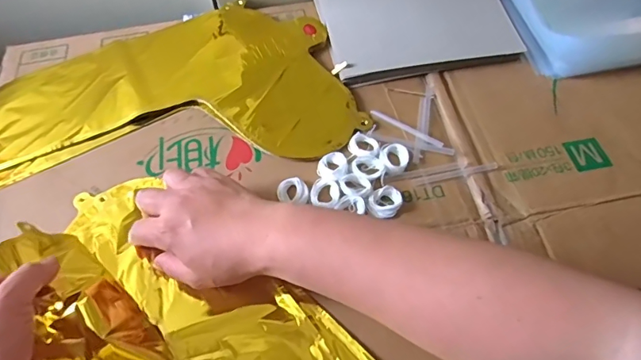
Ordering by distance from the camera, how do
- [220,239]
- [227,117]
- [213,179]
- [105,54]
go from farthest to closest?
[105,54], [227,117], [213,179], [220,239]

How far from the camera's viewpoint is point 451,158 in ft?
1.44

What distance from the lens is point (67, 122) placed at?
1.587ft

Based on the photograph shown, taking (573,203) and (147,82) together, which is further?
(147,82)

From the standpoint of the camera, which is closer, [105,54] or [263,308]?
[263,308]

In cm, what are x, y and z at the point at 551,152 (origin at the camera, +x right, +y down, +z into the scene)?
(21.9, -2.6, 44.5)

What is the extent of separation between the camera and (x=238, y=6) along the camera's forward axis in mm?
563

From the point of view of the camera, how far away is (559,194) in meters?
0.42

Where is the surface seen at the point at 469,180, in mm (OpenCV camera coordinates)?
(137, 0, 432)

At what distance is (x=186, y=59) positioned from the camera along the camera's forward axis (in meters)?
0.51

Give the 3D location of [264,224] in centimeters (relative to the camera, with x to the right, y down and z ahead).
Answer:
(-3.9, 3.0, 31.9)

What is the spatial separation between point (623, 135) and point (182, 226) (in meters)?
0.42

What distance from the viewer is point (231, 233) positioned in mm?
321

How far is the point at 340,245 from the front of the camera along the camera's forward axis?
298 millimetres

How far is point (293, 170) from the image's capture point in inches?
17.36

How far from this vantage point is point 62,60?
0.54 meters

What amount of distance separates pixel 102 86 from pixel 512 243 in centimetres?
44.5

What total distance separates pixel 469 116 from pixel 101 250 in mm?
369

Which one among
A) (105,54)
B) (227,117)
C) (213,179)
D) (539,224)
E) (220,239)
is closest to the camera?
(220,239)

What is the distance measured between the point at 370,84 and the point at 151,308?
1.001 ft

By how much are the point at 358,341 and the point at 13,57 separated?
521 mm

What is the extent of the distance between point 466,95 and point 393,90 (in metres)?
0.07

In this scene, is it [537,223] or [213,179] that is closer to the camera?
[213,179]
